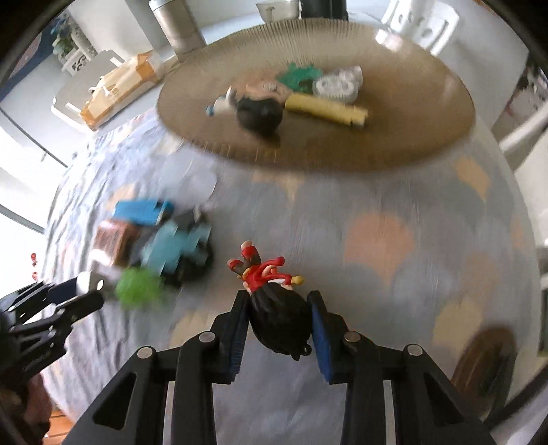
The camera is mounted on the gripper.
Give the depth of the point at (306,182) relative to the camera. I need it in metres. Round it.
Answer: 0.16
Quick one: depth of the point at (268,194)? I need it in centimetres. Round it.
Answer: 16
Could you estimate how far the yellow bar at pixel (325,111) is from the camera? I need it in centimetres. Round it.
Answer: 16
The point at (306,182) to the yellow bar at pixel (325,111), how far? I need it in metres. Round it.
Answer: 0.08
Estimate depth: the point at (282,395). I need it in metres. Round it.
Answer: 0.11
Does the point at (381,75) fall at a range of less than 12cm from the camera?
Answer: no
